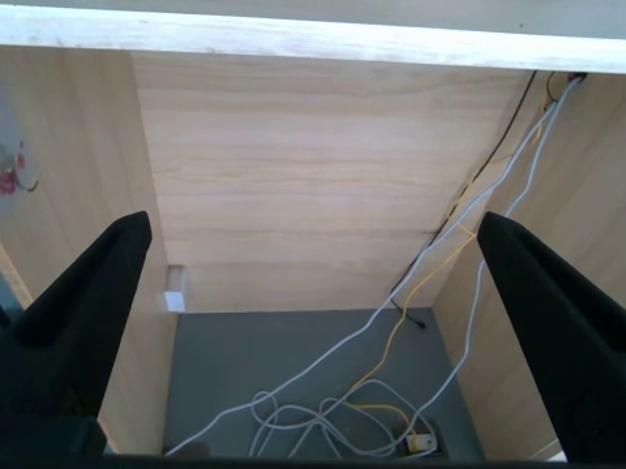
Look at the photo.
A string stretched from the spot at pixel (607, 220) to the spot at pixel (12, 202) would measure 78.2cm.
Relative to the camera, the spot at pixel (389, 300) sits at a depth of 116.3cm.
The distance of the spot at pixel (389, 300) from the spot at pixel (327, 202) is about 40.3cm.
Measured from the camera, the closer of the spot at pixel (384, 356) and the spot at pixel (327, 202) is the spot at pixel (327, 202).
When the spot at pixel (120, 123) and the spot at pixel (354, 409) are compared by distance to the camera, the closer is the spot at pixel (120, 123).
The spot at pixel (12, 202) is at a depth of 34.7cm.
The picture puts the spot at pixel (607, 220) at a depth of 68.8cm.
